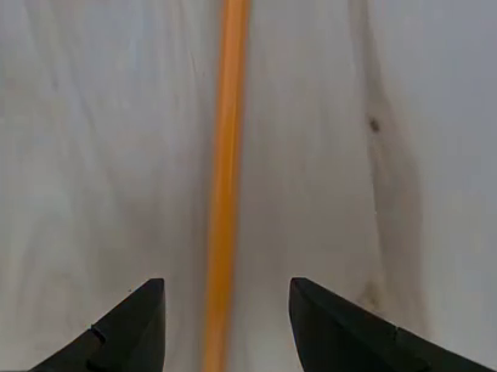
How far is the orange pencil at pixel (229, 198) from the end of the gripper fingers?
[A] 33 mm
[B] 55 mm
A
